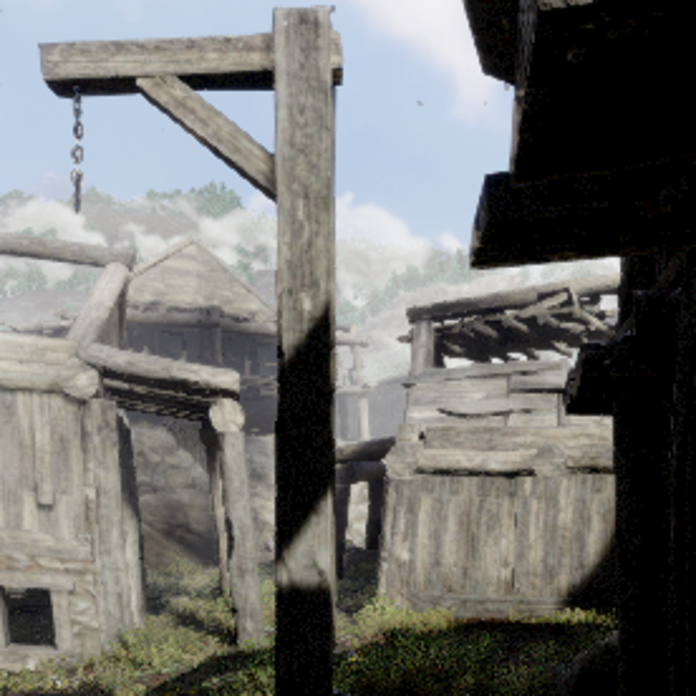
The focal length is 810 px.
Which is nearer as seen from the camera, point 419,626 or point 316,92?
point 316,92

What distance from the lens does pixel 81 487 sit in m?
11.9

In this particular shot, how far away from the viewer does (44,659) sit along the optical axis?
11.1 meters

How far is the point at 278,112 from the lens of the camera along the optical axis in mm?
4419

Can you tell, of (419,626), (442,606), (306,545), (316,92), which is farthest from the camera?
(442,606)

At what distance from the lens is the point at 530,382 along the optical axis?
14766 millimetres

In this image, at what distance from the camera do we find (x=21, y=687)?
974 cm

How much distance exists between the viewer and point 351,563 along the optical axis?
2279 cm

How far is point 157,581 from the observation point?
2162 centimetres

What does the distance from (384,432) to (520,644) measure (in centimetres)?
3055

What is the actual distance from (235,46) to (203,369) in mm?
8533

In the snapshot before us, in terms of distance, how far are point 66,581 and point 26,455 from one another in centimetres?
197

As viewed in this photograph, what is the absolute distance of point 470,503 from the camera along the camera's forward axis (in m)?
13.6

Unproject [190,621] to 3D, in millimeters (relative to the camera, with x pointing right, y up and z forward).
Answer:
(-2950, -5101, 14274)

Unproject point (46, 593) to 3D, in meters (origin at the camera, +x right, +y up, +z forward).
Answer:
(-6.67, -5.46, 17.07)

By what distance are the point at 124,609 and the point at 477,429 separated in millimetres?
6495

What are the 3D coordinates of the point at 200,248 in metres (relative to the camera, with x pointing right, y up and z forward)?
(-6.47, 3.97, 36.75)

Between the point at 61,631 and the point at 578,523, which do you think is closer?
the point at 61,631

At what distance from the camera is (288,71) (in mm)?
4461

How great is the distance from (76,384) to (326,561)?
9110 mm

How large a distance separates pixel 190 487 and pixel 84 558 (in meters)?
17.2

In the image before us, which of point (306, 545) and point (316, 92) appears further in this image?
point (316, 92)

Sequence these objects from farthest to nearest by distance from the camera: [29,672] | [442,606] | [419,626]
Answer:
[442,606] → [419,626] → [29,672]
